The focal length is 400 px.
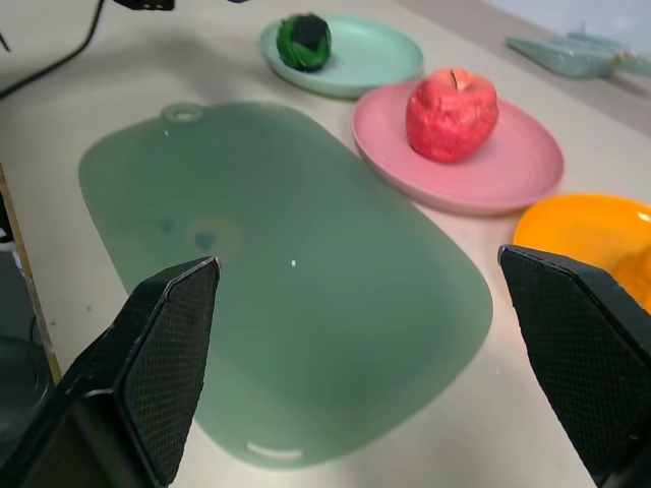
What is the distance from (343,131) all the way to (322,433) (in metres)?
0.284

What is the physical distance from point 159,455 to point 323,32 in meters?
0.452

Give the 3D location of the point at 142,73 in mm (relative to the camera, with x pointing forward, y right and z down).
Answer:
(429, -191, -183)

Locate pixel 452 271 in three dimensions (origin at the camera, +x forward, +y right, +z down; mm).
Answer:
(289, 95, 21)

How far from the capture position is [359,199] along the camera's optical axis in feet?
1.086

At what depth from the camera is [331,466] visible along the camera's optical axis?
0.198 m

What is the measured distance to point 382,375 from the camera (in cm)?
23.2

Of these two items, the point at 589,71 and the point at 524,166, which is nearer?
the point at 524,166

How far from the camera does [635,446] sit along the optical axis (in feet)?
0.198

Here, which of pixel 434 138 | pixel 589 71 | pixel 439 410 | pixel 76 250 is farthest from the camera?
pixel 589 71

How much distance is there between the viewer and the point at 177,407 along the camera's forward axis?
0.236 feet

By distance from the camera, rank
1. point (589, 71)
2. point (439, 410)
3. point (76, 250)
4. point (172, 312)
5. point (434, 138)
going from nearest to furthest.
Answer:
point (172, 312) → point (439, 410) → point (76, 250) → point (434, 138) → point (589, 71)

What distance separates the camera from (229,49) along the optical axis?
492mm

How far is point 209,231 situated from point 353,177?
0.436ft

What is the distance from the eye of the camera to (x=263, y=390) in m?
0.218

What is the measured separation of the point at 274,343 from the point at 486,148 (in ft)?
0.933

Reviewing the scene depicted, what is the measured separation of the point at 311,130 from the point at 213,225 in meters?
0.154

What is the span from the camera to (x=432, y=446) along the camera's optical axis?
209 mm

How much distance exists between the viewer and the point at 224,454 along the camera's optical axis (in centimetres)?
19.5

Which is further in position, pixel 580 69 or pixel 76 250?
pixel 580 69

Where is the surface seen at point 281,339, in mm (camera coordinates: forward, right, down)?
(240, -23, 57)

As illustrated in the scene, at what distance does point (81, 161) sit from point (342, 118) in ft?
0.797

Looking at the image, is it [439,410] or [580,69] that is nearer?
[439,410]
